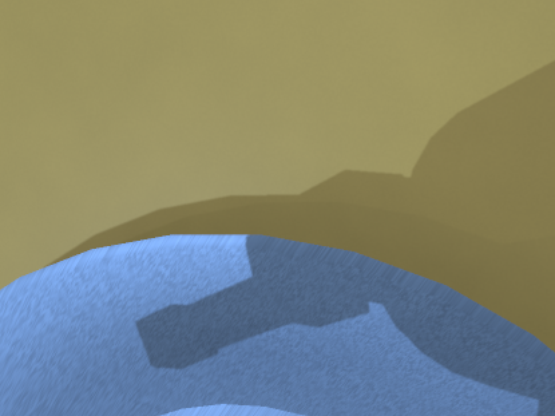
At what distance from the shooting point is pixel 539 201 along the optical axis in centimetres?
12.4

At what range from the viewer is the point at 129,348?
13.8 centimetres

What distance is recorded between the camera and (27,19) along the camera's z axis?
0.147 meters

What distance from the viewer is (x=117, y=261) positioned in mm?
124

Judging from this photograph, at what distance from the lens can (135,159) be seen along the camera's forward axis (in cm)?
14.5

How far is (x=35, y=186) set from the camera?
0.152 m

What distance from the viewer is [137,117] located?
14.4cm
